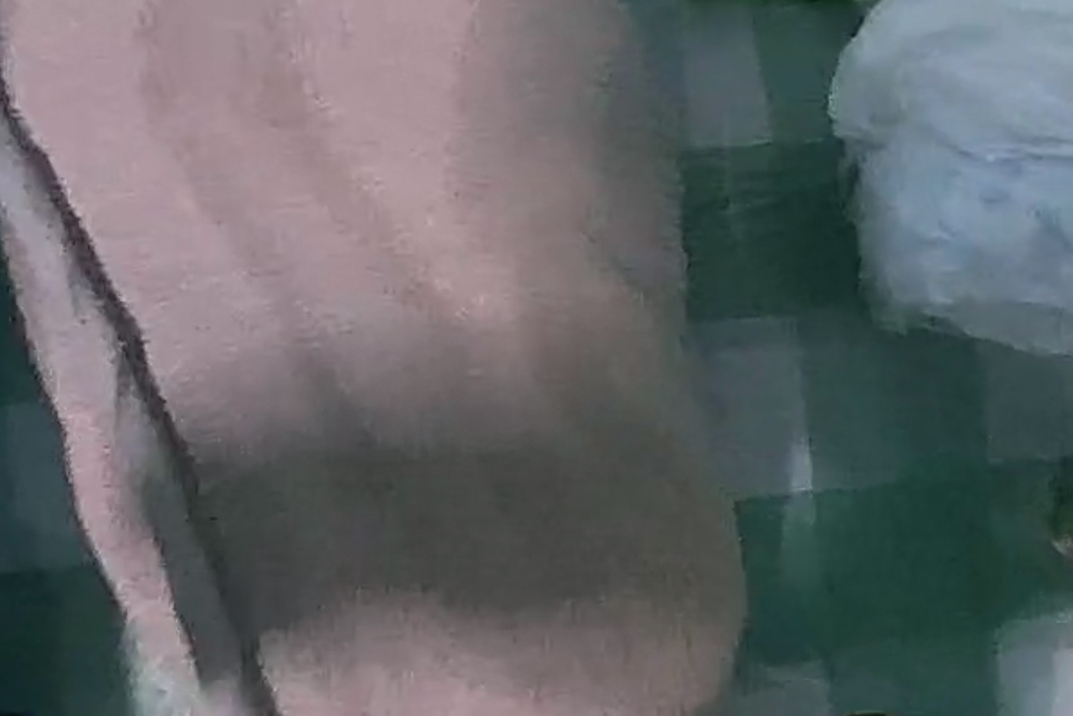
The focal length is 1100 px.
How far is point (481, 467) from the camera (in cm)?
13.8
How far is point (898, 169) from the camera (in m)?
0.136
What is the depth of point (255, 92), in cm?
14.1
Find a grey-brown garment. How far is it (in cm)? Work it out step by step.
Pixel: (305, 87)
Edges: (78, 501), (678, 336)
Apparent size = √((678 − 78)² + (501 − 336)²) = 622 px
Physical size ≈ 8.4 cm
Depth = focal length × physical size / apparent size = 1100 × 8.4 / 622 = 14.9 cm
